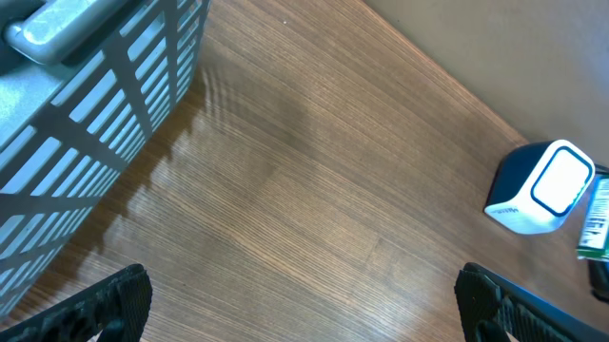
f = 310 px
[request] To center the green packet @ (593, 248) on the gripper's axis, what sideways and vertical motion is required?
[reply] right 29.9cm, down 13.9cm
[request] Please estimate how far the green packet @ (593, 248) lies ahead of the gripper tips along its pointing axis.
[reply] about 18.0cm
